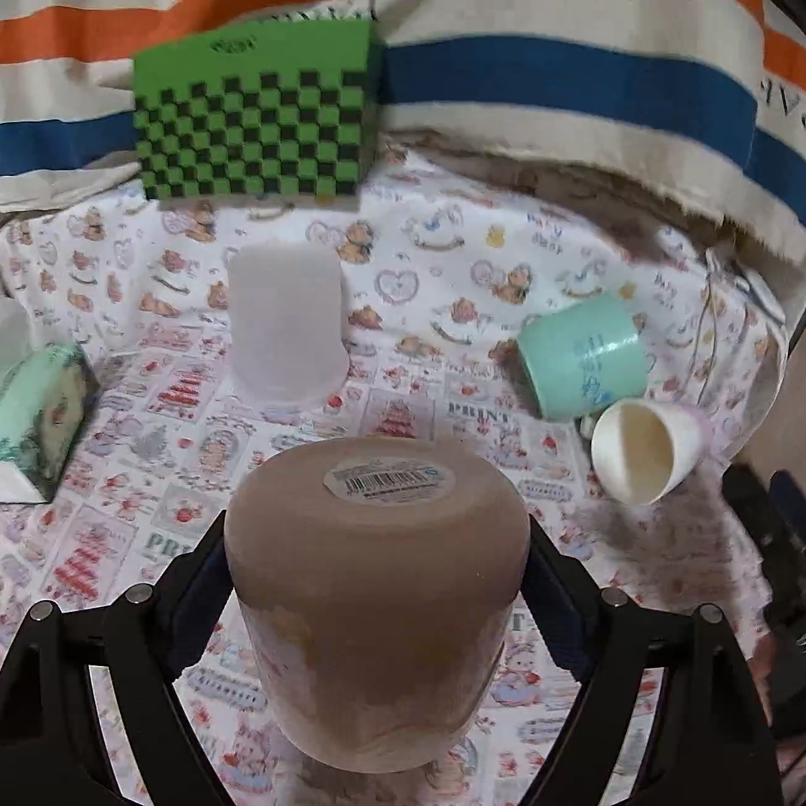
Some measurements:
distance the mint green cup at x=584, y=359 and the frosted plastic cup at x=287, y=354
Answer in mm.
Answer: 217 mm
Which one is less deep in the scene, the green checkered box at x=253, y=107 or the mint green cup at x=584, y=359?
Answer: the green checkered box
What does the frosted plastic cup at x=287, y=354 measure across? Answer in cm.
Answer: 8.2 cm
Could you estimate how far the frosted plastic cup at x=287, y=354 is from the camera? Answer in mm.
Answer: 277 mm
